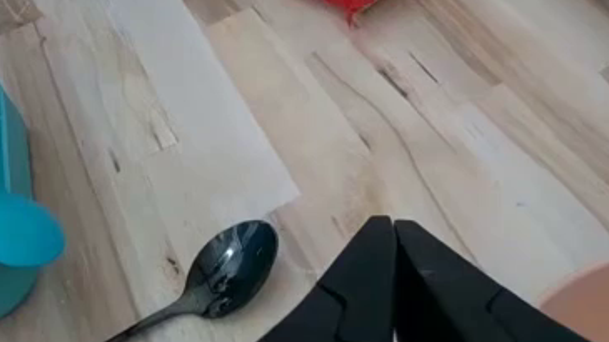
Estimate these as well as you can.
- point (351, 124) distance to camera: 30.4cm.
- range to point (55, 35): 38.5cm.
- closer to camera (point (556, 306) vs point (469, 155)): Point (556, 306).
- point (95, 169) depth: 31.7cm.
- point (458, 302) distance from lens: 6.8cm.
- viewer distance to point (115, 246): 28.9cm.
